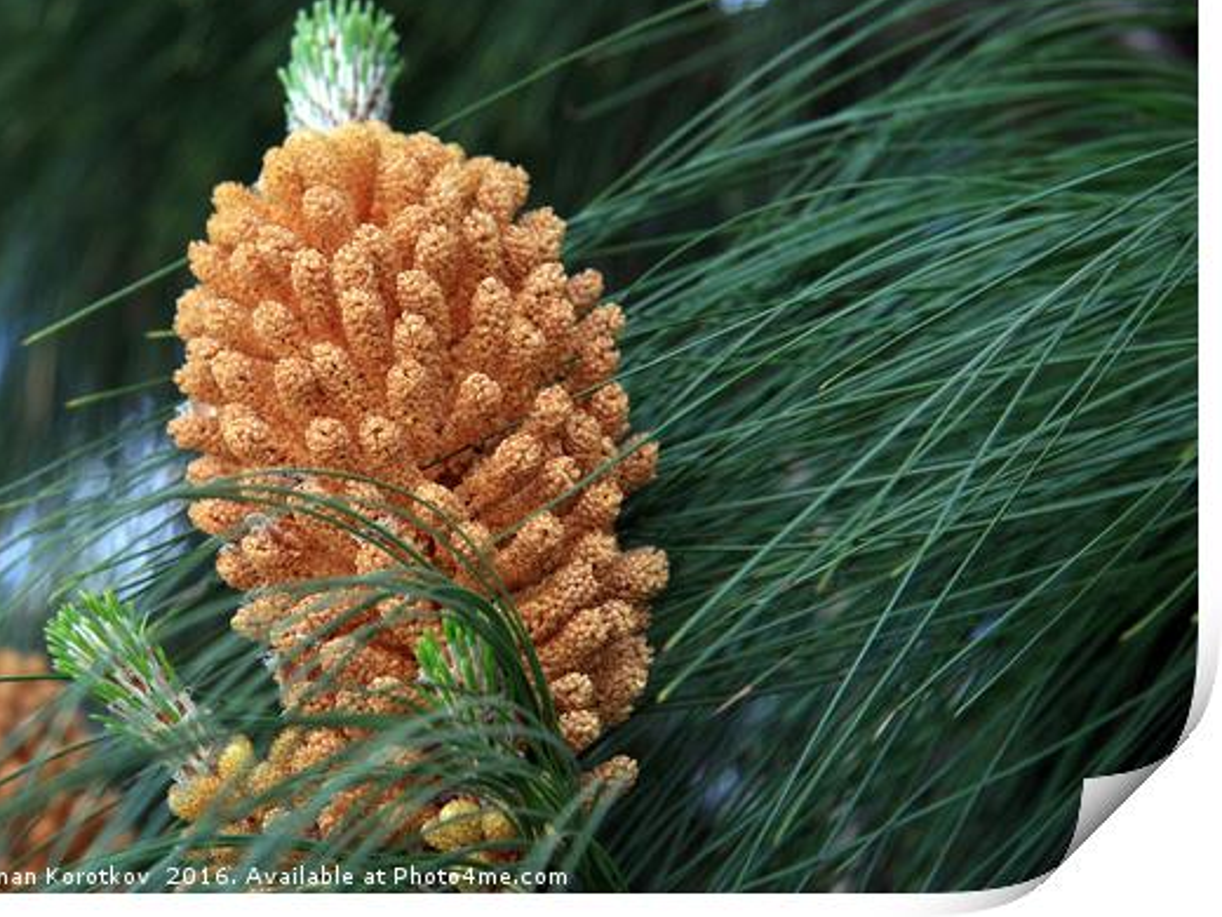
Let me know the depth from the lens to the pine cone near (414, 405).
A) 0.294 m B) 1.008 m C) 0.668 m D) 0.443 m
D
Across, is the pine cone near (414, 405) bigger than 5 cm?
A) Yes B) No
A
